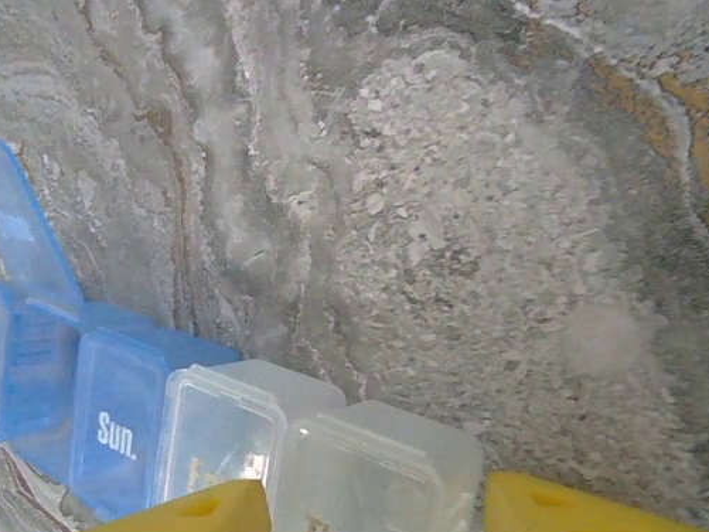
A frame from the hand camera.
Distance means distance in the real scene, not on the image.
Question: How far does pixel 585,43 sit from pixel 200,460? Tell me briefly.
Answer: I get 9.8 cm.

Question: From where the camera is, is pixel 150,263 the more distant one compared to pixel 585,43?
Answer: Yes

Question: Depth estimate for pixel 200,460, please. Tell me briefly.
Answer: 10.2 cm from the camera.

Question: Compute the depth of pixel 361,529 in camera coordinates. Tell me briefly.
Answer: About 8.9 cm.

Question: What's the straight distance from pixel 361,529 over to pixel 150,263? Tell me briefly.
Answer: I get 8.7 cm.

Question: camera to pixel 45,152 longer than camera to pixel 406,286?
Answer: Yes

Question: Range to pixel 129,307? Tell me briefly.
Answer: 14.7 cm.

